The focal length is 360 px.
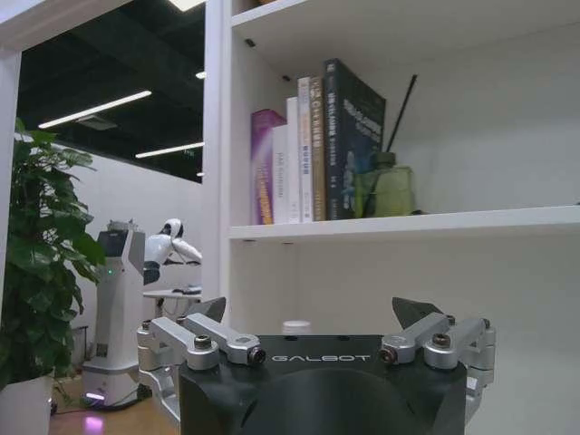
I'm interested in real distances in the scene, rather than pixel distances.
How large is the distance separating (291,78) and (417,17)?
0.276 m

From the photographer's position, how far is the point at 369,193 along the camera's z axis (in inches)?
22.55

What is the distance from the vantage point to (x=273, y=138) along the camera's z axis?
594 mm

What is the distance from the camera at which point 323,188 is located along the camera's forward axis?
539mm

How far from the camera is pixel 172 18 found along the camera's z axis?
4288mm

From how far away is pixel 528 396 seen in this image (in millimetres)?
554

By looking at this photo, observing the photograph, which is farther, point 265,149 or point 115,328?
point 115,328

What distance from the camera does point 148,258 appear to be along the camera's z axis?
9.634ft

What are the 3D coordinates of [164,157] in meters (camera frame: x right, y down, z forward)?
(-2.731, -1.392, 7.817)

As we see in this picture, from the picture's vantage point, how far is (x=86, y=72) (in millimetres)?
5406

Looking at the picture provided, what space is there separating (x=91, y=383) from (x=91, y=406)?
16.0 cm

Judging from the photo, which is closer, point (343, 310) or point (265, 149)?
point (265, 149)

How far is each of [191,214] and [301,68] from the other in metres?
4.474

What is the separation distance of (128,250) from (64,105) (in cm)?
436.9

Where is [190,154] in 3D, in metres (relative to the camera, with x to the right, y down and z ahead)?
(-2.116, -1.424, 7.676)

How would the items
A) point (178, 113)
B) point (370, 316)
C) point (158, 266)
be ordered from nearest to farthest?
point (370, 316)
point (158, 266)
point (178, 113)

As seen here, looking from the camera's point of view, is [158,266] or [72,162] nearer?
[72,162]

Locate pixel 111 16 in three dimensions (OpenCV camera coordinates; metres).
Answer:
(-1.974, -2.274, 3.961)

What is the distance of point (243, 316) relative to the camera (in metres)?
0.566

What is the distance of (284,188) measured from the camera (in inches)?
22.59

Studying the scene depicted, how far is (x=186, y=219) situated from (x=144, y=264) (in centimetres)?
211.4

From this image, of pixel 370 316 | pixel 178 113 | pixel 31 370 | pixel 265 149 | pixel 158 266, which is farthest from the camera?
pixel 178 113

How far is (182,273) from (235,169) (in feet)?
13.840
